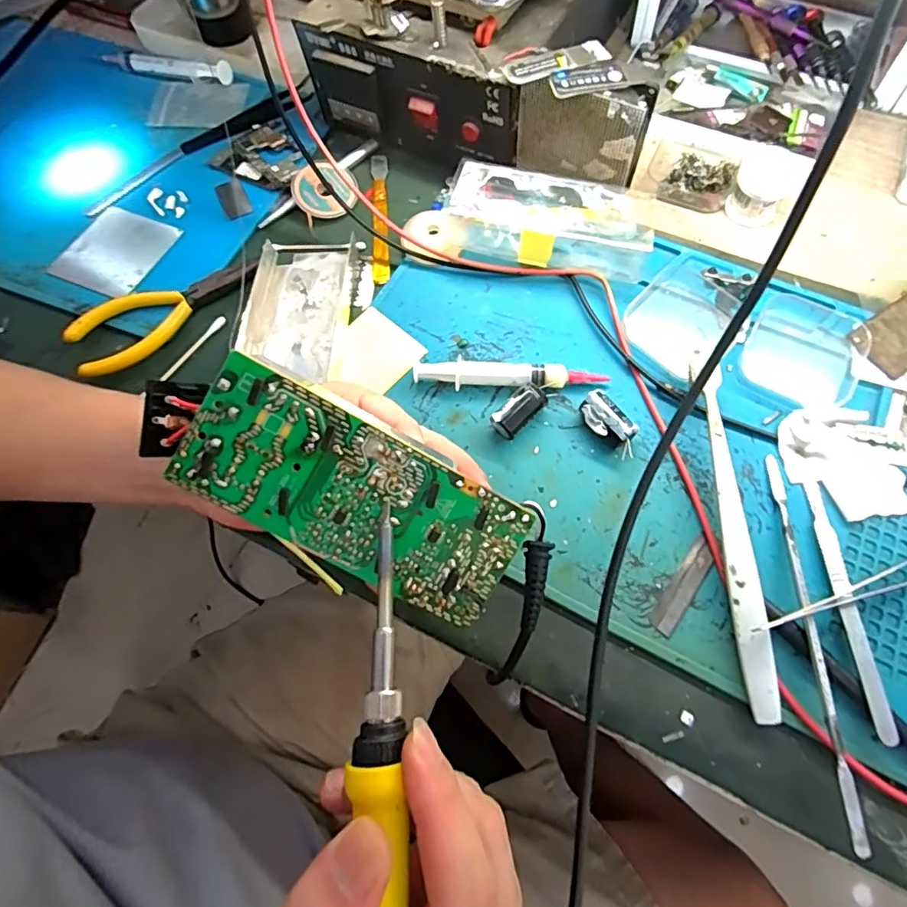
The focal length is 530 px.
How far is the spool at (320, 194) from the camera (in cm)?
38.8
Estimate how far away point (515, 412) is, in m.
0.299
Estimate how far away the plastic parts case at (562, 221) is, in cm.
35.3
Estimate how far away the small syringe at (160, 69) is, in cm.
45.0
